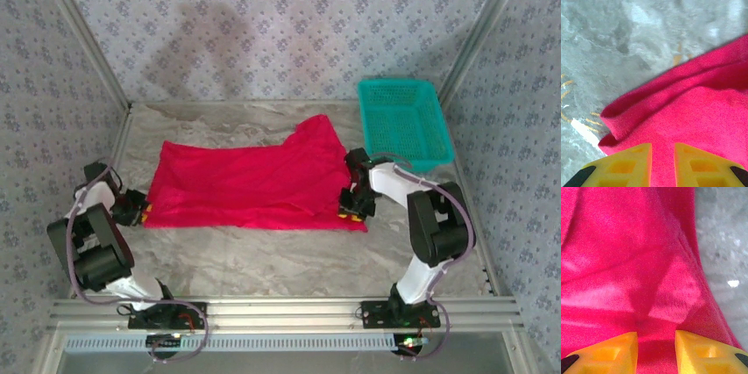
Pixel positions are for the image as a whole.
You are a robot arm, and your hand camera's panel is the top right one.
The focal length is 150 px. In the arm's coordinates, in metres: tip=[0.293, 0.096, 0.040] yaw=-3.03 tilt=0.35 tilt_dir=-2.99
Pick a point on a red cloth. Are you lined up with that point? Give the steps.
Red cloth: pixel (721, 117)
Going straight down, the gripper lands at: (651, 127)
Error right in the image ~ 0.062 m
Error up in the image ~ -0.003 m
Image right, in the arm's axes = (cos(yaw), sin(yaw)) = (cos(-3.03), sin(-3.03)) = (-0.994, -0.111)
Image up, in the arm's axes = (-sin(yaw), cos(yaw)) = (0.111, -0.994)
Move = error right * image right + error up * image up = 0.062 * (-0.994, -0.111) + (-0.003) * (0.111, -0.994) = (-0.062, -0.004) m
Goal = tip + move = (0.293, 0.096) + (-0.062, -0.004) = (0.231, 0.092) m
Distance to move = sqrt((-0.062)**2 + (-0.004)**2) = 0.062 m
Lined up (within 0.02 m)? 0.062 >= 0.02, so no
